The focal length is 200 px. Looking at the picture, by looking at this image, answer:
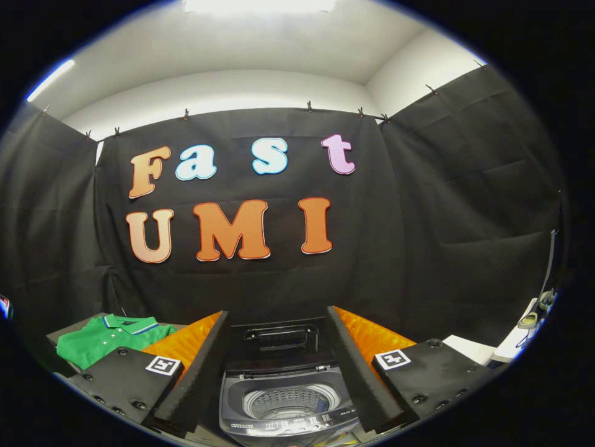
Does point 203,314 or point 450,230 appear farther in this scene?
point 203,314

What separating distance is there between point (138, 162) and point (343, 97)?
1652mm

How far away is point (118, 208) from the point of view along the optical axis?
926 millimetres

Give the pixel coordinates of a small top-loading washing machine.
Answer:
(283, 404)

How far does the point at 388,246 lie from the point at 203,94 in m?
1.787

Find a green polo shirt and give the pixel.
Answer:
(106,340)

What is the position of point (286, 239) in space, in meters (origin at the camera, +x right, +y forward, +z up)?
(-0.054, 1.022, -0.091)

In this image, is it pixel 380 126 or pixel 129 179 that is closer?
pixel 129 179

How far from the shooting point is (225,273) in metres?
0.972

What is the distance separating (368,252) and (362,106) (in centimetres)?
132.6

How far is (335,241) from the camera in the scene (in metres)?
1.054

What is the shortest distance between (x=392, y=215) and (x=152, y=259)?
142.0cm

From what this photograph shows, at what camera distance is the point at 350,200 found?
1.091 meters

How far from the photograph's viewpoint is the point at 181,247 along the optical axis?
955mm

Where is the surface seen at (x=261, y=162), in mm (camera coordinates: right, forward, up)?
(-192, 1057, 382)

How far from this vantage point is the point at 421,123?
89.8cm

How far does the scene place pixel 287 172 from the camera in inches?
41.88

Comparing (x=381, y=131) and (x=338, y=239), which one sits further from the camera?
(x=381, y=131)

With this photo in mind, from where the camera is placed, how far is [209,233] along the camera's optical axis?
0.975 metres
